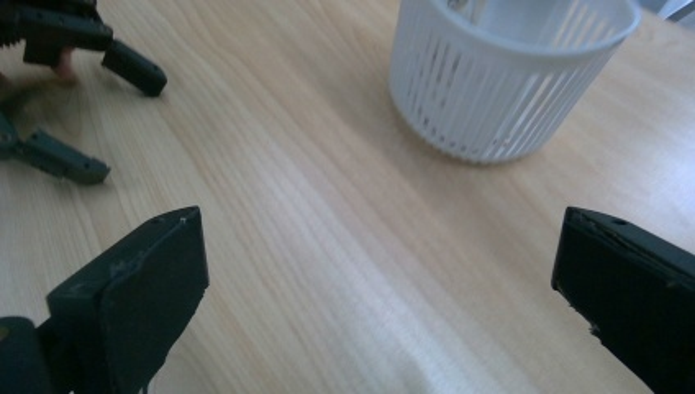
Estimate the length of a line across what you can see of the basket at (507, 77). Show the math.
Physical size: about 11.8 cm
Opposite edges: (389, 82), (590, 82)
Apparent size = 590 - 389 = 201 px
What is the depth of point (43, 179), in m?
0.223
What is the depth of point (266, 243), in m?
0.202
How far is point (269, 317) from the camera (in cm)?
18.0
